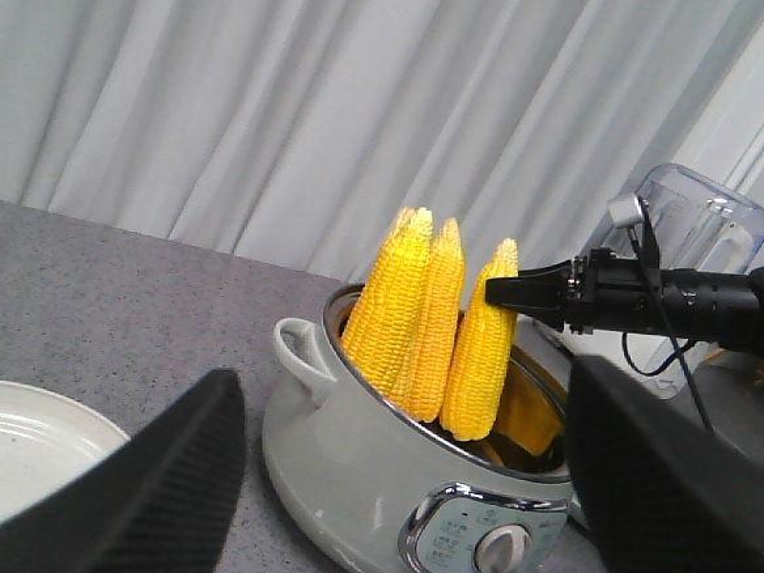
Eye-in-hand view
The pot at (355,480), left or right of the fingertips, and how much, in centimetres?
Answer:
left by 2.7 cm
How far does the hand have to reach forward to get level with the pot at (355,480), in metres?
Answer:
0.236 m
